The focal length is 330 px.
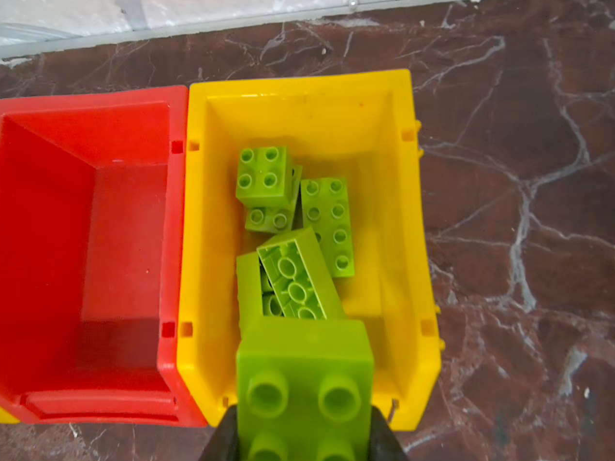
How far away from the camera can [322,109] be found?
0.619 feet

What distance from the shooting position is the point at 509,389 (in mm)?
215

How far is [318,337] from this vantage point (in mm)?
81

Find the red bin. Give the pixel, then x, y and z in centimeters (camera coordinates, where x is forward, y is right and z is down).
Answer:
(72, 107), at (18.3, -13.4, -6.5)

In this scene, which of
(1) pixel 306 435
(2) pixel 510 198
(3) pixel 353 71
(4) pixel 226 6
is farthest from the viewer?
(4) pixel 226 6

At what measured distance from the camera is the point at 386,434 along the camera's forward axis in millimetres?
79

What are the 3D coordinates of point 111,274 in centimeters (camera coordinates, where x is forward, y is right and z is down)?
(24.1, -14.7, 3.1)

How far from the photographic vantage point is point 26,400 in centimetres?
18.5

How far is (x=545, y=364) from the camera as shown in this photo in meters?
0.216

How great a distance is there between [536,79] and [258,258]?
24.1 cm

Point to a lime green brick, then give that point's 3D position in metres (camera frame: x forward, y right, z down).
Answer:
(304, 382), at (0.074, -0.001, 0.032)

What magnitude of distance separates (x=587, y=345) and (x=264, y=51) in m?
0.304

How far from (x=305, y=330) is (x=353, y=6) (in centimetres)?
29.7

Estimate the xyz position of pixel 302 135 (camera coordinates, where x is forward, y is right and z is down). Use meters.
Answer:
(0.214, -0.003, -0.058)

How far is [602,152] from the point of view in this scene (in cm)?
23.8

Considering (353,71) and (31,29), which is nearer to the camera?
(353,71)

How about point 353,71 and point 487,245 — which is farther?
point 353,71

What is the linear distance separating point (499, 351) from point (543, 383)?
0.102 feet

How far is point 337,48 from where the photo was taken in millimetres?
265
